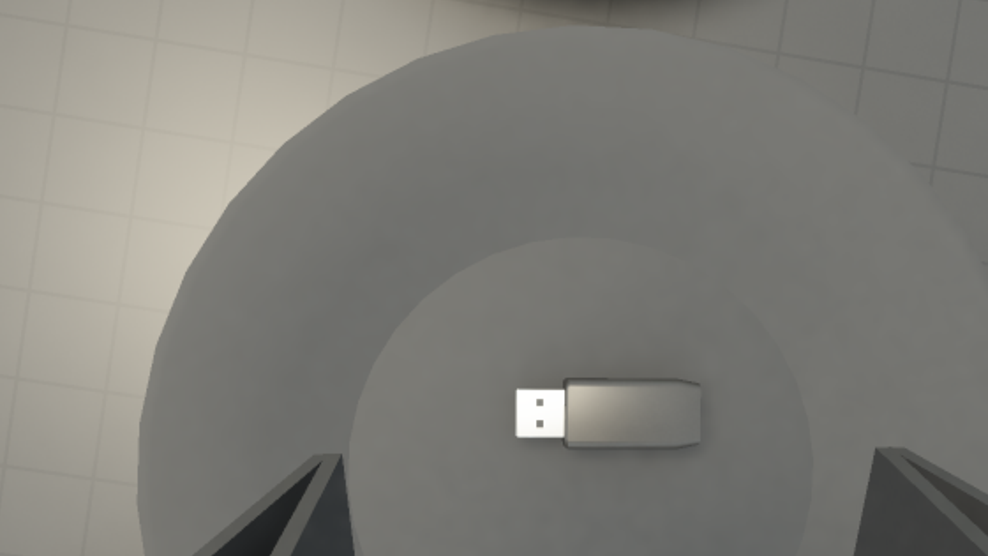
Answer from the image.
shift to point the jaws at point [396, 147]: left 0.040 m, up 0.028 m
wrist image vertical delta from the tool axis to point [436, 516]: down 0.061 m
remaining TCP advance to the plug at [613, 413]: 0.092 m
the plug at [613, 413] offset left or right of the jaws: right 0.013 m
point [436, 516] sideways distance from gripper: left 0.032 m
